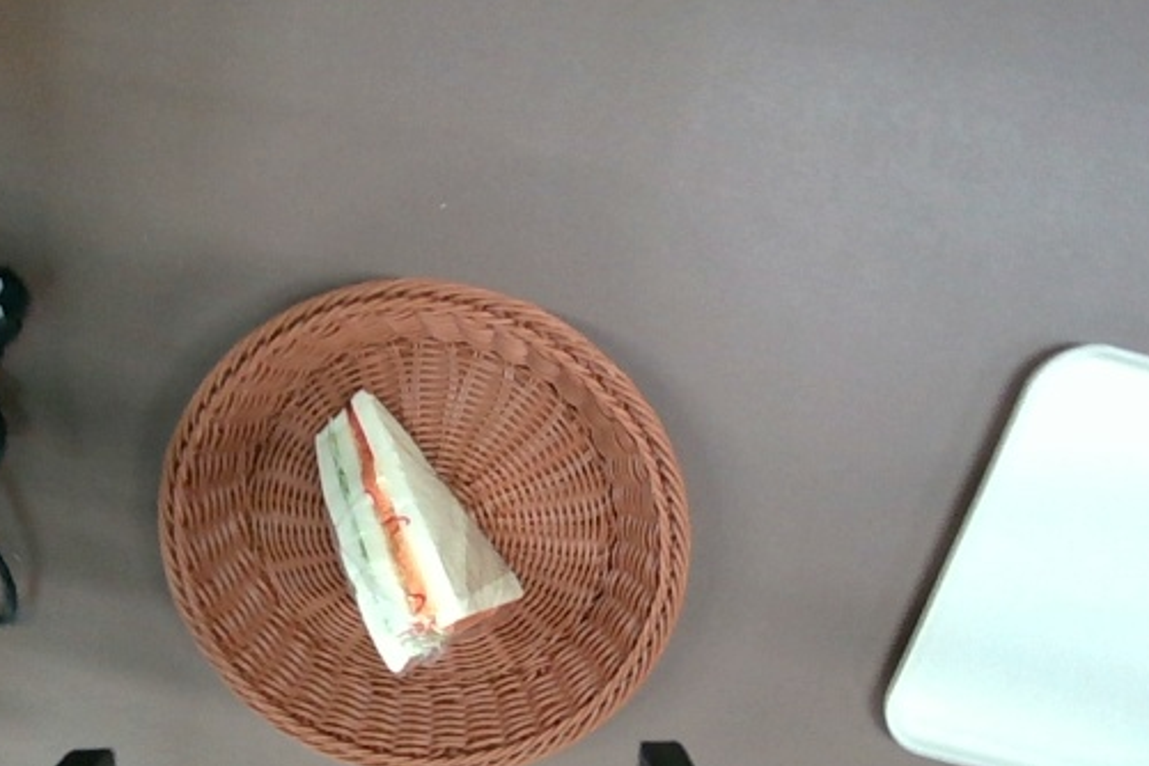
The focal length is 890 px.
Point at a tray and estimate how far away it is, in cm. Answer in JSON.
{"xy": [1095, 592], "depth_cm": 52.6}
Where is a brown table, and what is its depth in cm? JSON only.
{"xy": [670, 108], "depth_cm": 46.5}
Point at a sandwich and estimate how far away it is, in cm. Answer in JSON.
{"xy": [407, 537], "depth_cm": 44.1}
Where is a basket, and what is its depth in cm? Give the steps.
Pixel: (556, 661)
Opposite edges: (159, 528), (689, 528)
Size in the image = 689 - 159 = 530 px
True size ≈ 29.0 cm
Distance from the camera = focal length * true size / size in the image = 890 * 29.0 / 530 = 48.7 cm
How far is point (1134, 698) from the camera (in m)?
0.545
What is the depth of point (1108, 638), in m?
0.534
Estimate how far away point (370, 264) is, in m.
0.499
